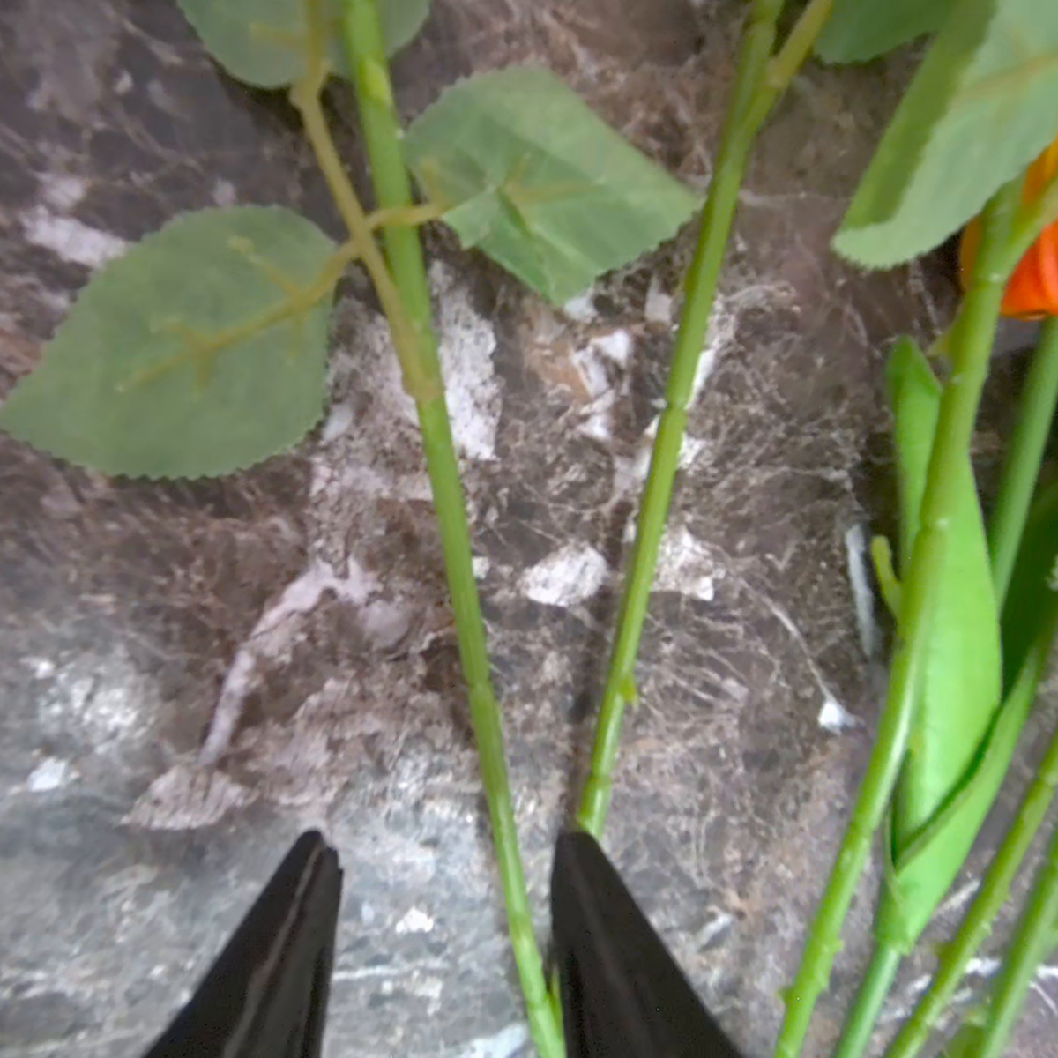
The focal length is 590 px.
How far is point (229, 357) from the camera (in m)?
0.088
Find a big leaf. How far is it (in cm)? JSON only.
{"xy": [221, 273], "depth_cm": 8.5}
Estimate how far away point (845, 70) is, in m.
0.111
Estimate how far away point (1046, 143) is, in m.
0.085
